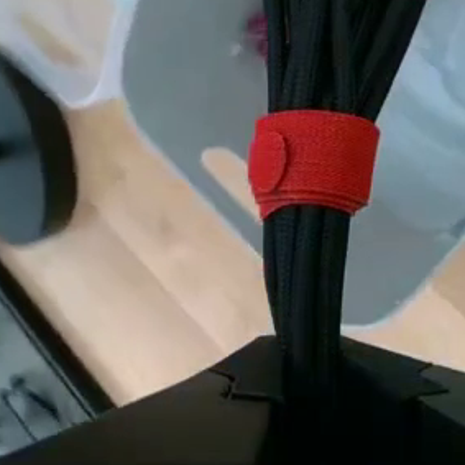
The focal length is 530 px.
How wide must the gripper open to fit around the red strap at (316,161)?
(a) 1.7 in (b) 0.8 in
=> (b) 0.8 in
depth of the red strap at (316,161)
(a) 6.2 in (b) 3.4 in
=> (b) 3.4 in
